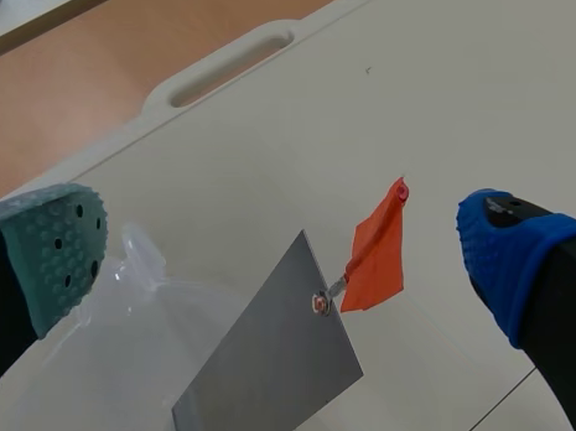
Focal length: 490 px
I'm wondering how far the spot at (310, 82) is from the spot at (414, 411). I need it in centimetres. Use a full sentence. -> The estimated distance from the spot at (310, 82) to the spot at (414, 411) is 21.6 cm.
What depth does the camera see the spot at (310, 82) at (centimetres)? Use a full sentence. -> Relative to the camera, the spot at (310, 82) sits at a depth of 33.1 cm.
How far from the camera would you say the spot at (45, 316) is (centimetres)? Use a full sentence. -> From where the picture was taken, the spot at (45, 316) is about 10.3 cm away.
